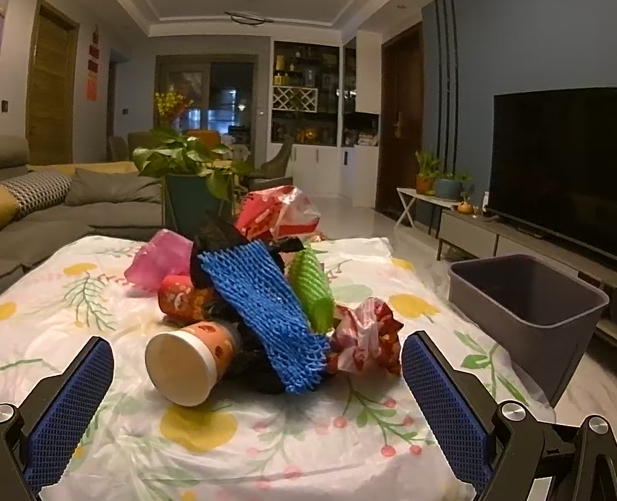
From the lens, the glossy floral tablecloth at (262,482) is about 22.9 cm away.
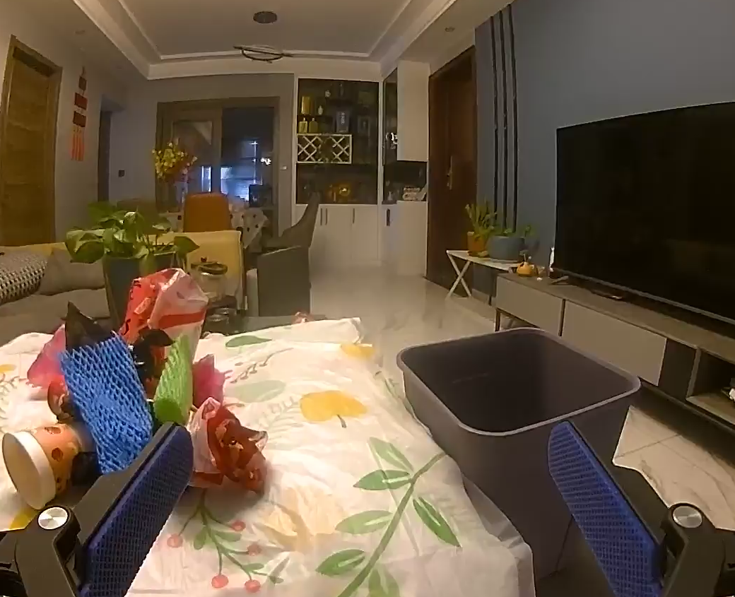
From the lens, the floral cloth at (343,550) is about 27.8 cm away.
